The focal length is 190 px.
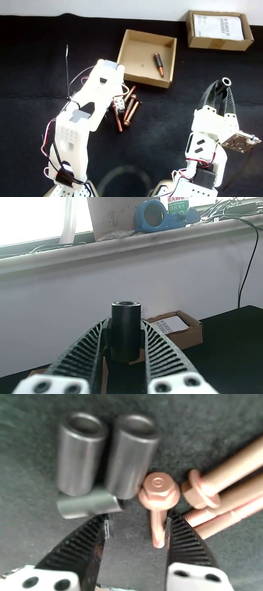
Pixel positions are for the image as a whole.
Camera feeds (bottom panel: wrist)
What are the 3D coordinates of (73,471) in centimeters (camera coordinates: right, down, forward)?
(-2.2, -0.8, 7.9)

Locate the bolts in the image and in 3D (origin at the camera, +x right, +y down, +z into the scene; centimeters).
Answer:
(158, 492), at (1.5, 0.1, 9.0)

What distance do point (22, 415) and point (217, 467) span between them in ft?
0.30

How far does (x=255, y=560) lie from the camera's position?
0.15 meters

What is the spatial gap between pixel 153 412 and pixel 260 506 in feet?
0.23

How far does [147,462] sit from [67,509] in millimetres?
49

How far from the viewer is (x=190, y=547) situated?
9.7 centimetres

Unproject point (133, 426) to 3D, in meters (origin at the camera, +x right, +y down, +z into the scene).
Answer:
(0.002, -0.025, 0.073)

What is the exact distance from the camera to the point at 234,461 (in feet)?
0.27

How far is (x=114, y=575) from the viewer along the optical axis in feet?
0.74

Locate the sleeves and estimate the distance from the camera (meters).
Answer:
(81, 451), 0.072 meters

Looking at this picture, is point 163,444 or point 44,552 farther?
point 44,552

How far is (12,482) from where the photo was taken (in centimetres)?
12.2

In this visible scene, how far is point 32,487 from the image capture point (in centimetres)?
12.1

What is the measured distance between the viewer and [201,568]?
0.270ft

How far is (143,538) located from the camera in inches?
5.97

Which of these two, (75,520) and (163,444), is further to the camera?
(75,520)

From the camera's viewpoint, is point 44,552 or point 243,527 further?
point 44,552
